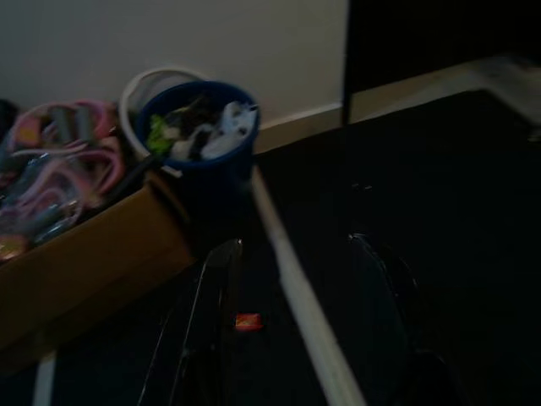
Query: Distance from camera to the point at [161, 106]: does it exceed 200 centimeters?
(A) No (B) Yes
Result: (A) No
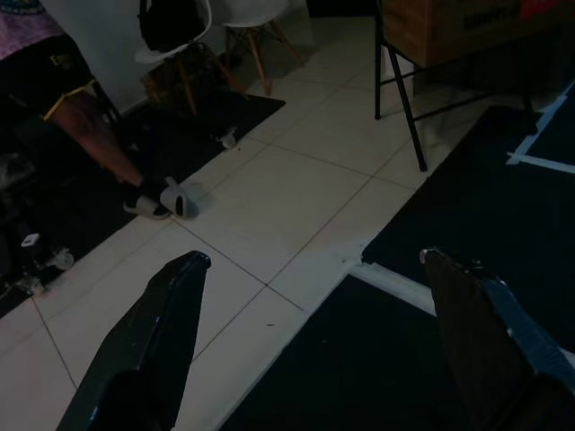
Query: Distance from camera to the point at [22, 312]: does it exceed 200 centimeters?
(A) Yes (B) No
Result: (B) No
